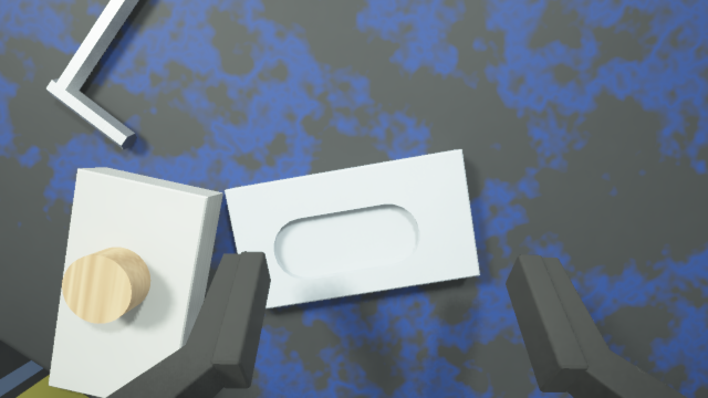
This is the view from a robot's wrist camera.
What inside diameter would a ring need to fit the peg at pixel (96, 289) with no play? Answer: Around 21 mm.
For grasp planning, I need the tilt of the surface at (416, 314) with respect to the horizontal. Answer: Around 0 degrees.
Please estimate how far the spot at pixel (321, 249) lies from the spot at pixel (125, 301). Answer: Around 61 mm.
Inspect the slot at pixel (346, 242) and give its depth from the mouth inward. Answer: Around 3 mm.
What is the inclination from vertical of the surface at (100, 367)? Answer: Around 90 degrees.
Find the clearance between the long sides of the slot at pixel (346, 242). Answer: Around 21 mm.
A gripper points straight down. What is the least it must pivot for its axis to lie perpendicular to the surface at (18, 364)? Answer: Around 90 degrees.
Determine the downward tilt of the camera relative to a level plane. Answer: Around 83 degrees.
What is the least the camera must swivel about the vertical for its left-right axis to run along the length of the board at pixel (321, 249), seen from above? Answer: Around 10 degrees.
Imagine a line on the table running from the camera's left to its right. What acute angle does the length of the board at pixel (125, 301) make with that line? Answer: Around 78 degrees.
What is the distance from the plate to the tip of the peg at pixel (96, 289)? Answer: Around 11 mm.
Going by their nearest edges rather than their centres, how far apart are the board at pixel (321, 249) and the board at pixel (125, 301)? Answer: Around 4 mm.
